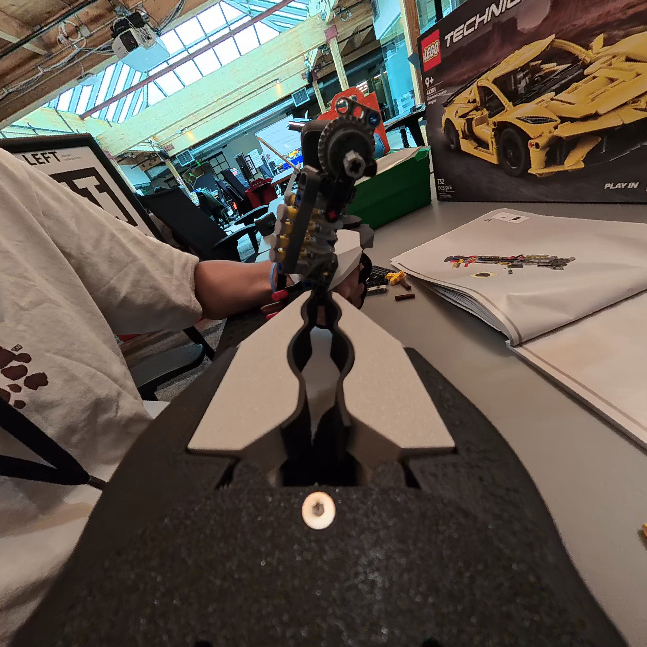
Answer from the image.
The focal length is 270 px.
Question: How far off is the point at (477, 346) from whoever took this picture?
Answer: approx. 9.6 inches

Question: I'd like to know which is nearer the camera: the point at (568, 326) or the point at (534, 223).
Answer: the point at (568, 326)

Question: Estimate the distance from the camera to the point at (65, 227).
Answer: approx. 12.4 inches

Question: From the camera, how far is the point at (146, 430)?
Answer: approx. 2.7 inches

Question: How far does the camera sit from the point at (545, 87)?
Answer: approx. 12.9 inches

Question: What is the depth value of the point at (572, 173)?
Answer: approx. 13.7 inches

